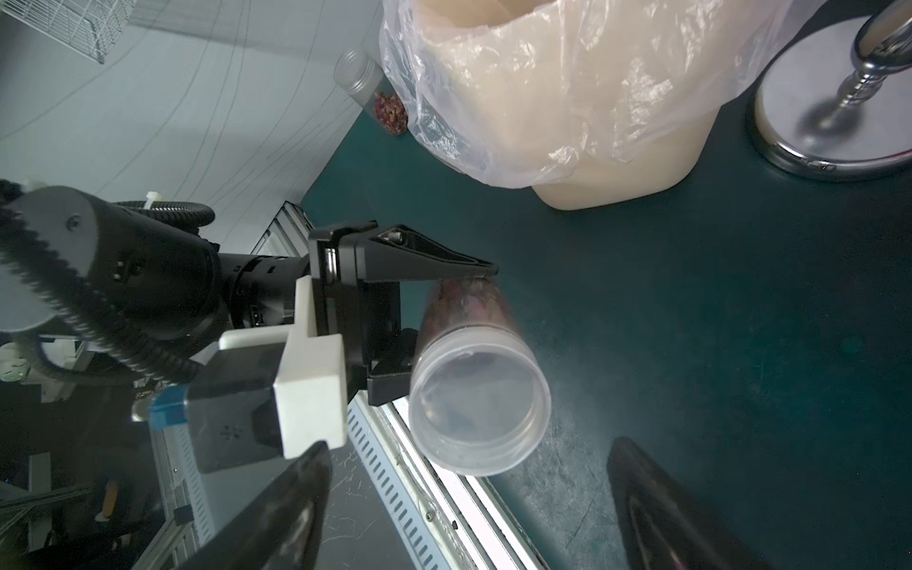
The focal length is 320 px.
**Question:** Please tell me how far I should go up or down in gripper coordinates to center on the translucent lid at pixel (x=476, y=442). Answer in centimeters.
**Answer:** down by 2.8 cm

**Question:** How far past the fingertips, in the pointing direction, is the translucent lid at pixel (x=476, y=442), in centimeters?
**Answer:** 2.8 cm

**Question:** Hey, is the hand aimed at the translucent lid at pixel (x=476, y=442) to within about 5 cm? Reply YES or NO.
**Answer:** YES

